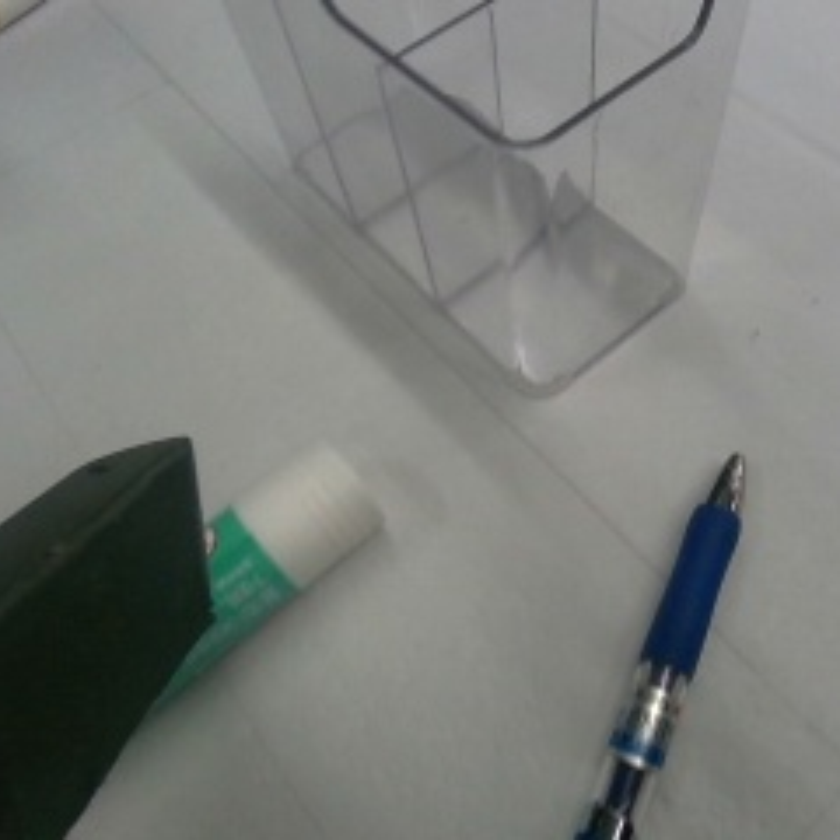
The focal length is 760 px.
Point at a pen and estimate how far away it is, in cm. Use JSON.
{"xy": [684, 610], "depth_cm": 16.4}
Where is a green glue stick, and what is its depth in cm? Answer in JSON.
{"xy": [299, 523], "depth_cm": 16.7}
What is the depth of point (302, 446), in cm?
20.1
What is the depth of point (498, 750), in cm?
16.3
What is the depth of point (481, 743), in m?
0.164
